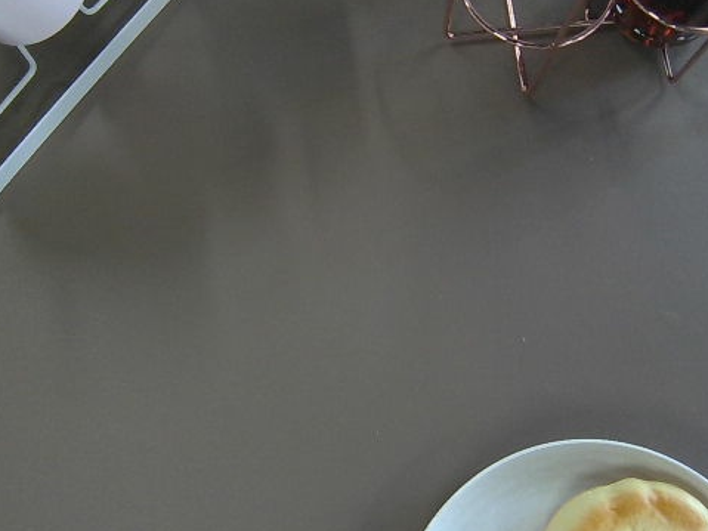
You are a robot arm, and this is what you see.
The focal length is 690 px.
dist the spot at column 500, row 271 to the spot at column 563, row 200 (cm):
6
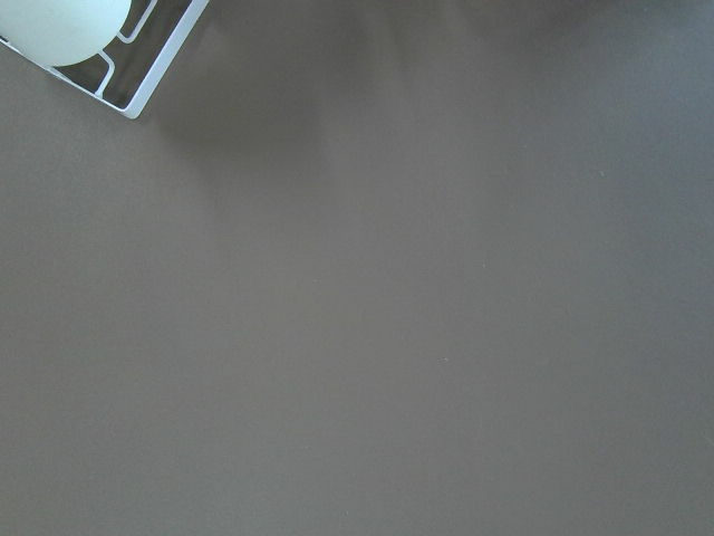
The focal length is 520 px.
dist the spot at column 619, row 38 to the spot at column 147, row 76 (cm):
32
